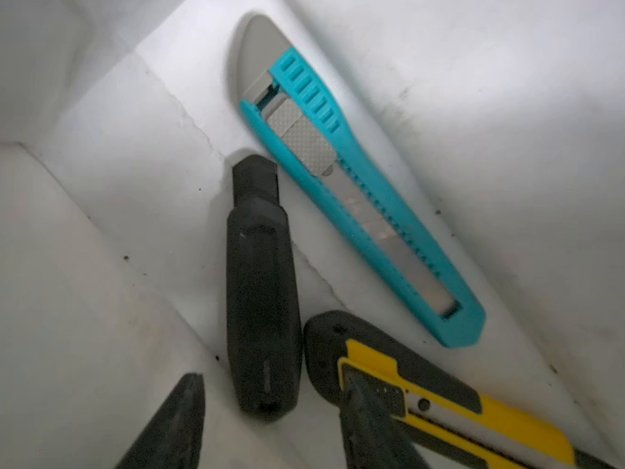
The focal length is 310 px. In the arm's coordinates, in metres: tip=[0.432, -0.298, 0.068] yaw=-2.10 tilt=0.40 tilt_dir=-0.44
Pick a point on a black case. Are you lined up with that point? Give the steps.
Black case: at (263, 298)
Spot straight below the gripper: (277, 348)
Offset right in the image ≈ -0.006 m
Offset up in the image ≈ 0.020 m
Image right, in the arm's axes = (cos(yaw), sin(yaw)) = (cos(-2.10), sin(-2.10)) = (-0.505, -0.863)
Image up, in the arm's axes = (-sin(yaw), cos(yaw)) = (0.863, -0.505)
Move = offset right × image right + offset up × image up = -0.006 × (-0.505, -0.863) + 0.020 × (0.863, -0.505) = (0.020, -0.005) m
Target = tip + move = (0.432, -0.298) + (0.020, -0.005) = (0.452, -0.303) m
Length of the move = √(0.020² + (-0.005)²) = 0.021 m
Lined up (within 0.02 m)? 0.021 ≥ 0.02, so no
